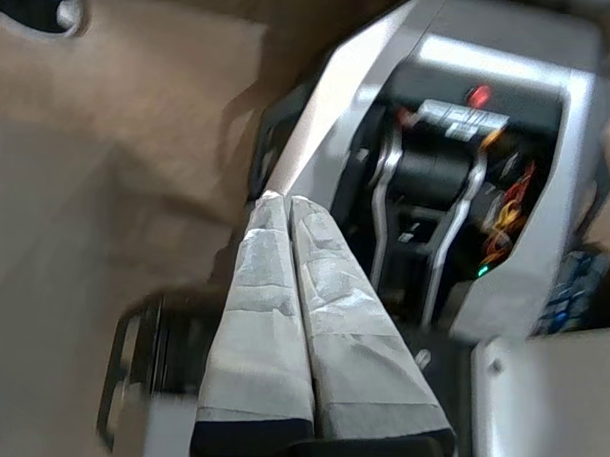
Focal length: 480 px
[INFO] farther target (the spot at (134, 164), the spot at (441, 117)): The spot at (134, 164)
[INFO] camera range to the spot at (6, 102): 85.2 cm
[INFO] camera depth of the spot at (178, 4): 82.8 cm
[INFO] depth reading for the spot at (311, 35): 88.6 cm
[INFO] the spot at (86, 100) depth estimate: 87.3 cm
